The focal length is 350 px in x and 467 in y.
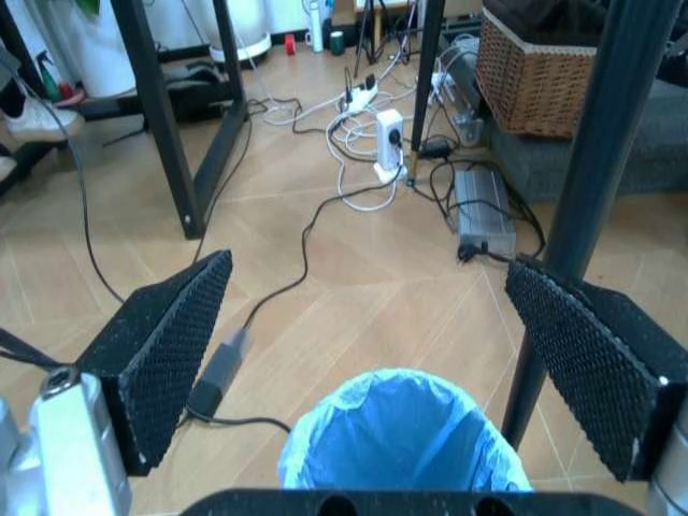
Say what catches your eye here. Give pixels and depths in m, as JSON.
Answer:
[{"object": "bin", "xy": [404, 443], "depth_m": 0.470}]

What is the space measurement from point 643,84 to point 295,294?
741 mm

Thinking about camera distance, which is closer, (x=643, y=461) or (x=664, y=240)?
(x=643, y=461)

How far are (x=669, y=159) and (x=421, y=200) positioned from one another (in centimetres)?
68.2

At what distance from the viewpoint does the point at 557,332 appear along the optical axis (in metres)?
0.099

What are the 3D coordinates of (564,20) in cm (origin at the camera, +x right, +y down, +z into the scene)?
(77.3, -62.9, 121.8)

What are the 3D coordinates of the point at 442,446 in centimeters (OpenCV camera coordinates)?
(12.4, 17.6, 43.9)

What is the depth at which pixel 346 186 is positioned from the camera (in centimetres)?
121.1

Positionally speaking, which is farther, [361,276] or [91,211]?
[91,211]

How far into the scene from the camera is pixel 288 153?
4.640 feet

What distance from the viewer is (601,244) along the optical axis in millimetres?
910

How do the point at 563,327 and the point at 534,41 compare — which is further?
the point at 534,41

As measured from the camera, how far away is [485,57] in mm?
1197

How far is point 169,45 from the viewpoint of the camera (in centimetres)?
247.0

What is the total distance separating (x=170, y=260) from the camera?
41.03 inches

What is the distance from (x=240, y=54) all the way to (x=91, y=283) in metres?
1.488

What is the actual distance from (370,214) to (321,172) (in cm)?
28.6

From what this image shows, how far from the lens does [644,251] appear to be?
0.880m
